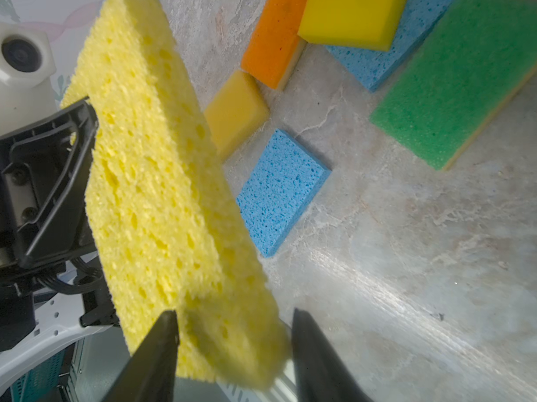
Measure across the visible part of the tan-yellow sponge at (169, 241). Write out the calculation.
Physical size ≈ 11.9 cm
Endpoints: (90, 32), (222, 378)
Size in pixels = √((222 − 90)² + (378 − 32)²) = 370 px
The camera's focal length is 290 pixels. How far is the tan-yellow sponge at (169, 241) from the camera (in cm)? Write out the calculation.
Depth = focal length × physical size / size in pixels = 290 × 11.9 / 370 = 9.3 cm
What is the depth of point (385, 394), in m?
0.26
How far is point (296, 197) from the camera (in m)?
0.31
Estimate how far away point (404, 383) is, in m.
0.25
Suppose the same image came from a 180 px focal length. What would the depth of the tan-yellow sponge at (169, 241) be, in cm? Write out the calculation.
Depth = focal length × physical size / size in pixels = 180 × 11.9 / 370 = 5.8 cm
